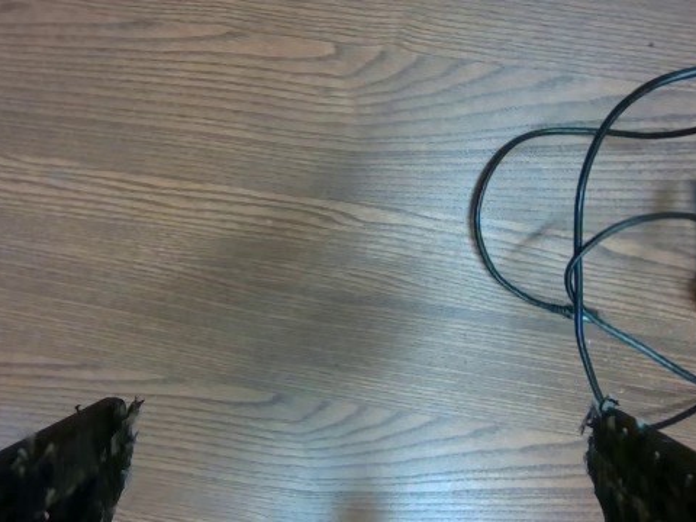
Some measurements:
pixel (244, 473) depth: 39.8cm
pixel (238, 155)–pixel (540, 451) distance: 34.2cm
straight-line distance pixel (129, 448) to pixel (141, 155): 33.7cm
